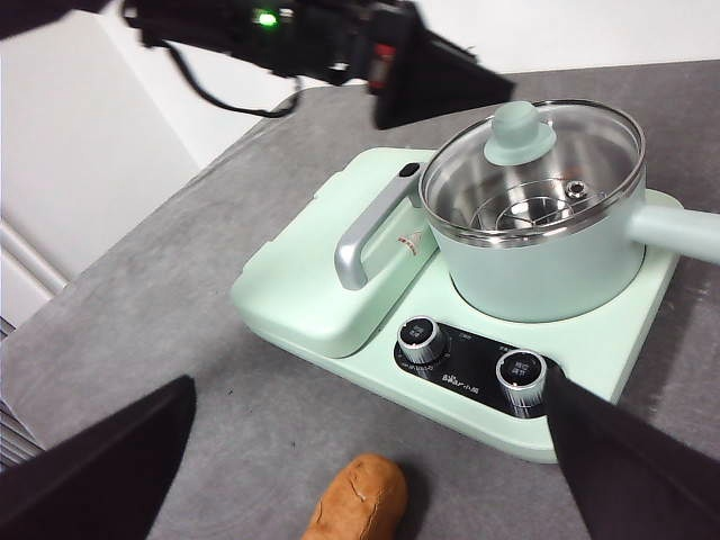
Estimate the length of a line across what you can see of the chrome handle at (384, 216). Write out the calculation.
Actual size ≈ 12.8 cm
Opposite edges: (340, 279), (421, 165)
Apparent size = √((421 - 340)² + (279 - 165)²) = 140 px
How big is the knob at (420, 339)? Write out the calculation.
Actual size ≈ 3.6 cm
Opposite edges: (408, 321), (434, 359)
Apparent size = √((434 - 408)² + (359 - 321)²) = 46 px
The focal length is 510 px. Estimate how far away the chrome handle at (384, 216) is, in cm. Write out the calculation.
Depth = focal length × actual size / apparent size = 510 × 12.8 / 140 = 46.6 cm
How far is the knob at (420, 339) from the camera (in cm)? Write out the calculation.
Depth = focal length × actual size / apparent size = 510 × 3.6 / 46 = 39.9 cm
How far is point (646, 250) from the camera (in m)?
0.39
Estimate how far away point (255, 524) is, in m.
0.41
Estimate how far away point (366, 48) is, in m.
0.30
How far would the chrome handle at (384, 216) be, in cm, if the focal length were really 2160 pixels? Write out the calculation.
Depth = focal length × actual size / apparent size = 2160 × 12.8 / 140 = 197.5 cm
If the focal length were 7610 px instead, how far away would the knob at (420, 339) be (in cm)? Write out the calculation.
Depth = focal length × actual size / apparent size = 7610 × 3.6 / 46 = 595.6 cm
